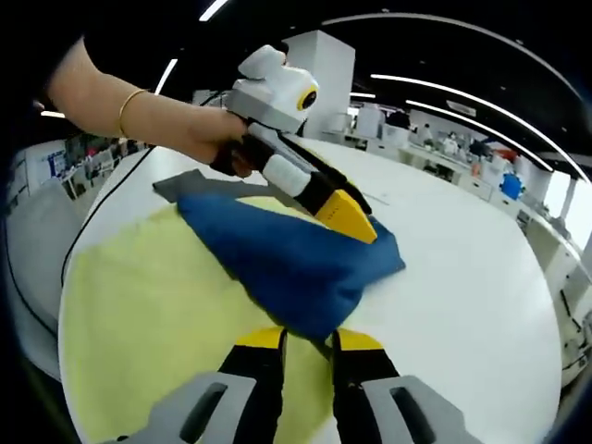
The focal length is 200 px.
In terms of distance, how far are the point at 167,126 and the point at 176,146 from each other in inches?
0.92

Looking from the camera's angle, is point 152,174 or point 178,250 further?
point 152,174

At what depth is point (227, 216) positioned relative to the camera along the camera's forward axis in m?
0.253

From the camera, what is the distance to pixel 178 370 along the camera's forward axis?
3.57 inches

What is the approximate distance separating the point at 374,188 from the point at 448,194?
0.321m

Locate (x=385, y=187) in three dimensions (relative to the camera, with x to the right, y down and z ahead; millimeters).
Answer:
(198, -125, 452)

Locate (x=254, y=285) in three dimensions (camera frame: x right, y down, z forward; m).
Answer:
(-0.044, 0.042, 0.163)

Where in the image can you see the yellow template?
[139, 296]

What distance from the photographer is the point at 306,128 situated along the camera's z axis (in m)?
2.458

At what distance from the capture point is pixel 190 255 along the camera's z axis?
7.46 inches

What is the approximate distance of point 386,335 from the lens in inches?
5.29

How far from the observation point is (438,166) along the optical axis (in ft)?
12.159

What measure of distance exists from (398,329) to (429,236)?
19.8cm

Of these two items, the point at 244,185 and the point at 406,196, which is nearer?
the point at 244,185

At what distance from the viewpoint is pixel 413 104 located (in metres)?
4.438

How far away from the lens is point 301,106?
0.465 feet

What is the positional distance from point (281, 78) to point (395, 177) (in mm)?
544

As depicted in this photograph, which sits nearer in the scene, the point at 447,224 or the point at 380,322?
the point at 380,322

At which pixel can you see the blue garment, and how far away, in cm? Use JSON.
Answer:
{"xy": [287, 258], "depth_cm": 19.5}

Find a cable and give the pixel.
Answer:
(82, 228)
